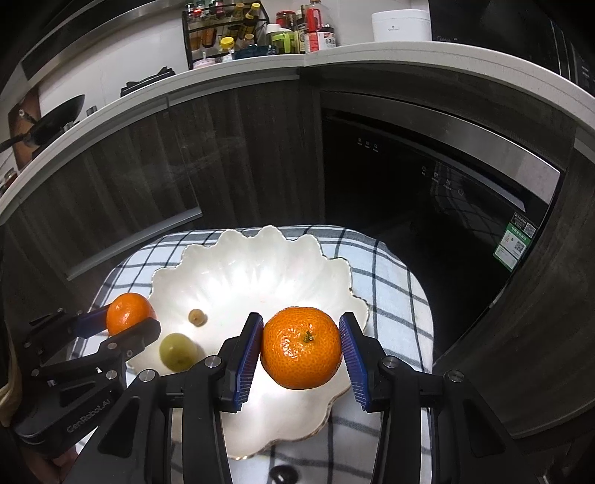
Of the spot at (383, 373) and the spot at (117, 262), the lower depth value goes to the spot at (383, 373).
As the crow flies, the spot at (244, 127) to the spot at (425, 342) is 24 inches.
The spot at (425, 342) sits 9 inches from the camera.
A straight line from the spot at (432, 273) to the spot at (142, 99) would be 30 inches long.
